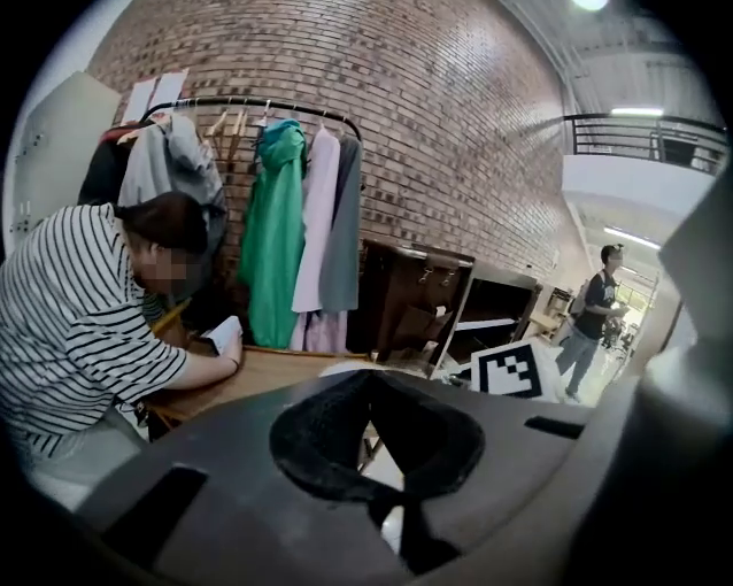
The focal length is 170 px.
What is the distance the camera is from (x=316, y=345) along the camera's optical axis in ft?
2.191

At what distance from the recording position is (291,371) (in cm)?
48.7

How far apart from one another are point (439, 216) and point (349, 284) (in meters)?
0.891

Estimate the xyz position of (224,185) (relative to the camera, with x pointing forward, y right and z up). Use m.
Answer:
(0.612, -0.678, 0.512)

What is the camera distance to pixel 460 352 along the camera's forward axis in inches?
40.59

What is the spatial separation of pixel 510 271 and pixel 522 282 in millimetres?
187

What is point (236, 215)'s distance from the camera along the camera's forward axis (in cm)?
69.1

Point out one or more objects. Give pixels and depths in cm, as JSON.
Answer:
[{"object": "white paper", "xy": [223, 336], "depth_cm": 42.9}, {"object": "clothes rack", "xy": [291, 217], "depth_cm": 42.4}]

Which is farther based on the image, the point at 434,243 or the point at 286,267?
the point at 434,243

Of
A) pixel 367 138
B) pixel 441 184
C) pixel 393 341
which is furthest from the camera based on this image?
pixel 441 184

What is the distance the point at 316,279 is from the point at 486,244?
1457 mm

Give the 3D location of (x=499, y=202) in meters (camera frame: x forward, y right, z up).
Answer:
(1.157, 1.123, 0.766)

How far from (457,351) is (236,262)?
141.5 centimetres

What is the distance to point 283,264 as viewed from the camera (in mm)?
456

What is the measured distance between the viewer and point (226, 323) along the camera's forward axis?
1.500 ft

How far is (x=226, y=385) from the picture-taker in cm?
37.4

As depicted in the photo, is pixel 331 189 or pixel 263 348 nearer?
pixel 331 189

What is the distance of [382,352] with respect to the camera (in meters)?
0.655
